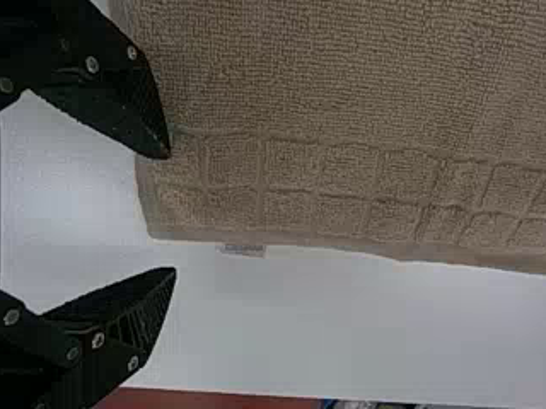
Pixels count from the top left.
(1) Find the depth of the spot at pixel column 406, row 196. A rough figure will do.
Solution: About 200 millimetres
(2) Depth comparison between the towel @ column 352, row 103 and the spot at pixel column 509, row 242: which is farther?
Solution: The spot at pixel column 509, row 242
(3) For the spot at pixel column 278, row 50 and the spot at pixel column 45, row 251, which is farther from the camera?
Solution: The spot at pixel column 45, row 251
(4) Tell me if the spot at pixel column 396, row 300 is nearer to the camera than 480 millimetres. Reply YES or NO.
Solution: YES
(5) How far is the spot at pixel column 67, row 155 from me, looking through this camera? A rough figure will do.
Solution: About 200 millimetres
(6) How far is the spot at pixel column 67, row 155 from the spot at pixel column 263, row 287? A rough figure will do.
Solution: About 136 millimetres
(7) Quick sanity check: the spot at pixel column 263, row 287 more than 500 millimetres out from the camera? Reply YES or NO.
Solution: NO
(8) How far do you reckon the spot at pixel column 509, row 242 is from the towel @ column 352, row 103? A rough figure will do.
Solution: About 126 millimetres
